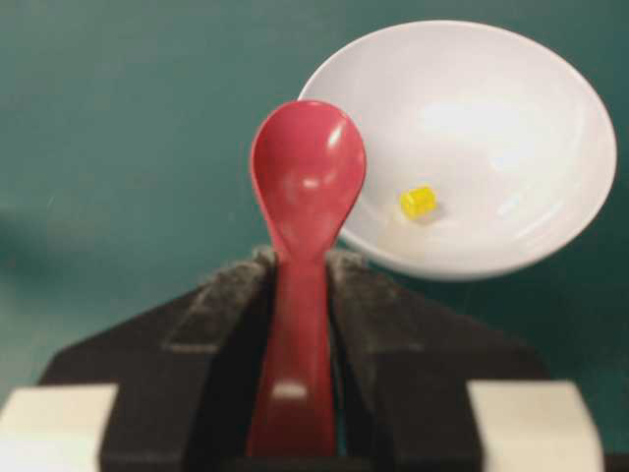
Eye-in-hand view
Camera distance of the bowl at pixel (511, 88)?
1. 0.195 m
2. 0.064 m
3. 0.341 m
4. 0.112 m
3. 0.341 m
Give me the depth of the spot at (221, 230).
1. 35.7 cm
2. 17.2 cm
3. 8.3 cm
1. 35.7 cm
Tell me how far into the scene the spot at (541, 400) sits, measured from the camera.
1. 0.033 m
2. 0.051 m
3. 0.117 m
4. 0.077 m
4. 0.077 m
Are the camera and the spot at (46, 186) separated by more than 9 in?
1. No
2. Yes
2. Yes
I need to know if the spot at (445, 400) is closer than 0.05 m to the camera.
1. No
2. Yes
1. No
